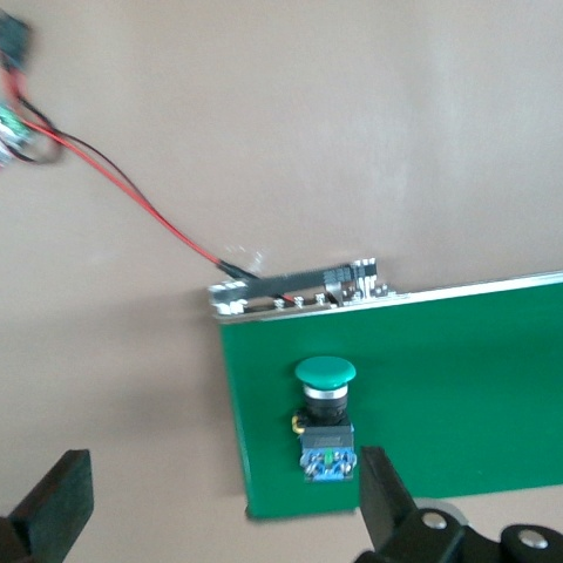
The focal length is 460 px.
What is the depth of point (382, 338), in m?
0.31
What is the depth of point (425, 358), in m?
0.31
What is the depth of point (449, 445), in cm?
31.9
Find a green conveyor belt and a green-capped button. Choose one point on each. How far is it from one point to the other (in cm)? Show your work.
Green conveyor belt: at (489, 392), depth: about 31.4 cm
Green-capped button: at (321, 372), depth: about 30.9 cm
Difference in the image plane: about 11.9 cm
Depth difference = 31.4 - 30.9 = 0.5 cm
Straight-line distance = sqrt(difference in the image plane^2 + depth difference^2) = sqrt(11.9^2 + 0.5^2) = 11.9 cm
